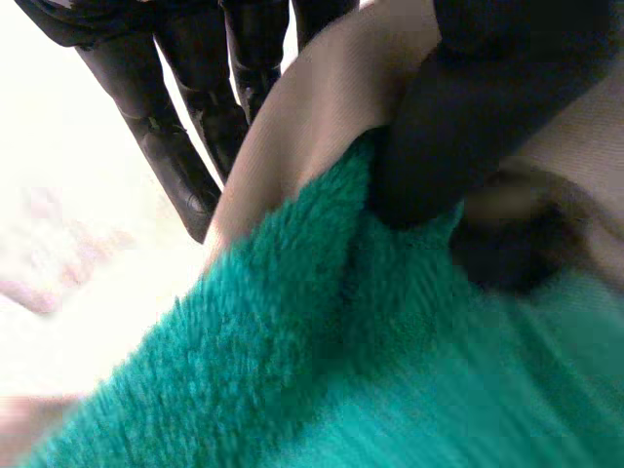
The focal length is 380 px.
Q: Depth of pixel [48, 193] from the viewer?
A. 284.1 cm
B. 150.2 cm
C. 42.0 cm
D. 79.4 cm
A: C. 42.0 cm
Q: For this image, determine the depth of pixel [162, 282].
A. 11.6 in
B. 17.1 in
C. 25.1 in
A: B. 17.1 in
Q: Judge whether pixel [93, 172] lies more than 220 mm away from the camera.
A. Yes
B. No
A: A. Yes
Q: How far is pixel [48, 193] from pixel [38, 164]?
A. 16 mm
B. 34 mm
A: B. 34 mm
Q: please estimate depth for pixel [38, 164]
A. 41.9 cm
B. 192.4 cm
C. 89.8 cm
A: A. 41.9 cm
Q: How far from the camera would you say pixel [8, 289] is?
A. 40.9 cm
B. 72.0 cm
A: A. 40.9 cm
